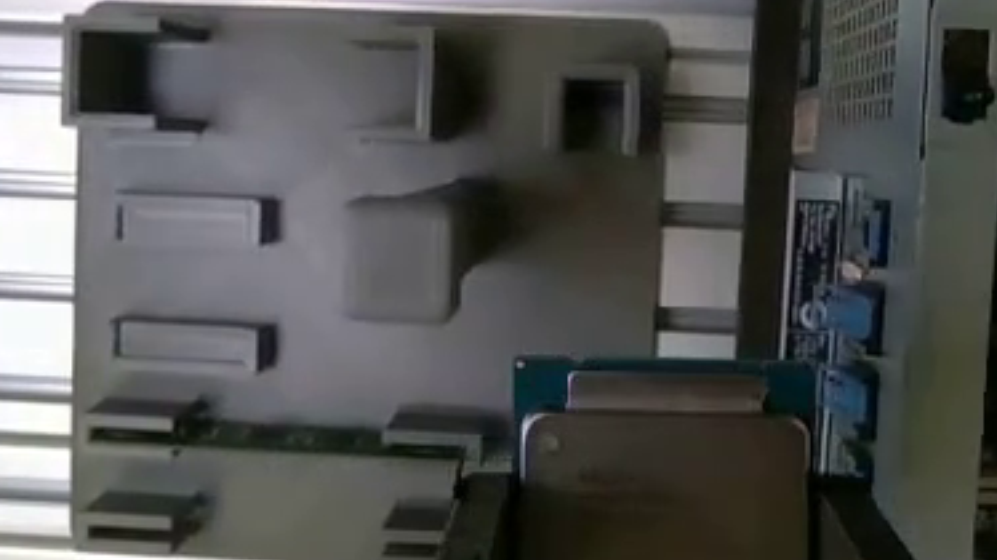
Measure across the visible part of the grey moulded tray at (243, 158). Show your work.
True size: about 21.7 cm
Opposite edges: (78, 279), (656, 298)
Apparent size = sqrt((656 - 78)^2 + (298 - 279)^2) = 578 px
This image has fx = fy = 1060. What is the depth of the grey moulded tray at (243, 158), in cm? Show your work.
Depth = focal length * true size / apparent size = 1060 * 21.7 / 578 = 39.8 cm
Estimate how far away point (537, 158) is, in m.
0.388
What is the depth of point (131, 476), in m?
0.396
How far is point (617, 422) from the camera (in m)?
0.157
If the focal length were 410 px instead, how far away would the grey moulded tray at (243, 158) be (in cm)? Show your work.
Depth = focal length * true size / apparent size = 410 * 21.7 / 578 = 15.4 cm
